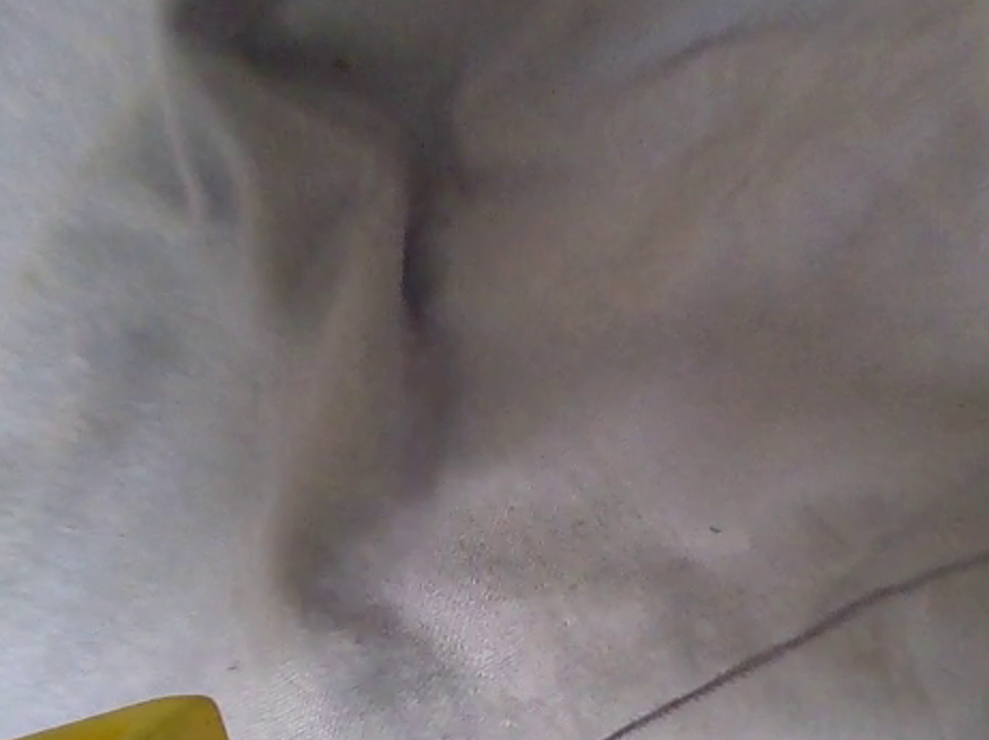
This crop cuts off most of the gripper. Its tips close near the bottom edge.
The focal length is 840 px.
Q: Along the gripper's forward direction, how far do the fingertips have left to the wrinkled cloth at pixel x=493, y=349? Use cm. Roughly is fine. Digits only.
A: 4
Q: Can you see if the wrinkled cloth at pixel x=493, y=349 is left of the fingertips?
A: yes
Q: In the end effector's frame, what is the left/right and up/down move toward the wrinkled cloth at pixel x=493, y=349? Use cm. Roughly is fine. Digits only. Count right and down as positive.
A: -2, -3
